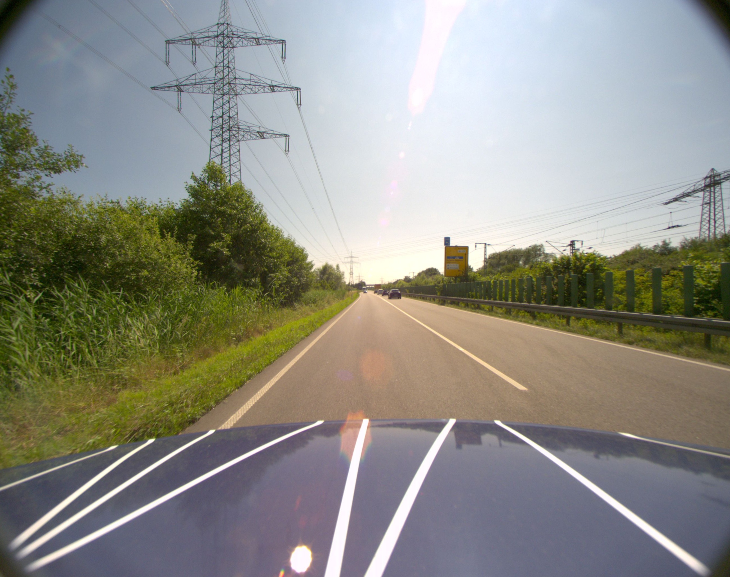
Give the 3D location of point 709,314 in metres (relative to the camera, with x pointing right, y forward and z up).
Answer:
(11.27, 8.42, -0.75)

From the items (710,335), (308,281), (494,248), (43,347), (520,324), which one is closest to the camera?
(43,347)

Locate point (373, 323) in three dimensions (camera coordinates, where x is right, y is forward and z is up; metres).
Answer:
(0.35, 12.28, -1.55)

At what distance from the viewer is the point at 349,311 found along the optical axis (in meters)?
19.7

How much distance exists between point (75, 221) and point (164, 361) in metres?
4.84

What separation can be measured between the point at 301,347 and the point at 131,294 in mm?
5593

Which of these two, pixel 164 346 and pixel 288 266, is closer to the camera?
pixel 164 346

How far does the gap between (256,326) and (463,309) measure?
47.8 ft

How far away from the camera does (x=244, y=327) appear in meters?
8.78

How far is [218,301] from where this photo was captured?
8285mm

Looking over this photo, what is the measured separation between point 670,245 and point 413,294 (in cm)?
3481

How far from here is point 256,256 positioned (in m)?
14.0

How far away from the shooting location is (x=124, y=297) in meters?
7.42

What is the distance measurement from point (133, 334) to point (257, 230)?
29.2ft

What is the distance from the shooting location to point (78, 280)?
21.2 feet

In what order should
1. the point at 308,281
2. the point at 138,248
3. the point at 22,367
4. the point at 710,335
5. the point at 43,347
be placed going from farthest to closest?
the point at 308,281 > the point at 138,248 > the point at 710,335 > the point at 43,347 > the point at 22,367

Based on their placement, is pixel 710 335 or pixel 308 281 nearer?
pixel 710 335

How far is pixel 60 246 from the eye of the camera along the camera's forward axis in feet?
21.0

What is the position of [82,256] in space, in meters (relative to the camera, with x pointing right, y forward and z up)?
(-6.80, 6.14, 0.83)

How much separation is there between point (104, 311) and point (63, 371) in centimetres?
117

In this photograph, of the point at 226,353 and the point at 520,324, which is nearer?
the point at 226,353

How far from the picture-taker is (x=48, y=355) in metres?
4.41

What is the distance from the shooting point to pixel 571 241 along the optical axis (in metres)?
37.4
